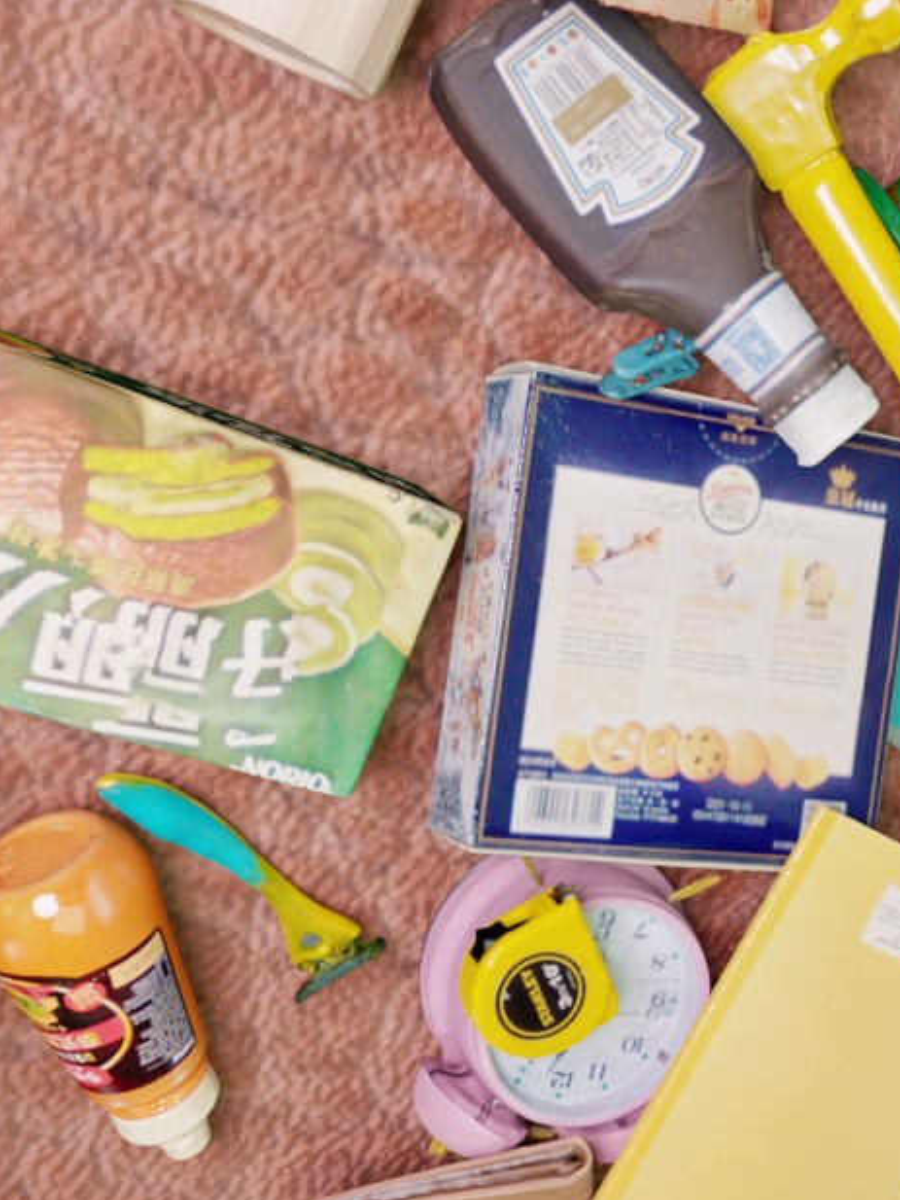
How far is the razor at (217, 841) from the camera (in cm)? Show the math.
Opposite edges: (96, 781), (349, 972)
True span across the view ~ 12.1 cm
Apparent span = sqrt((349 - 96)**2 + (972 - 781)**2) = 317 px
Focal length ~ 1780 px
Distance from the camera = focal length * true span / apparent span = 1780 * 12.1 / 317 = 67.9 cm
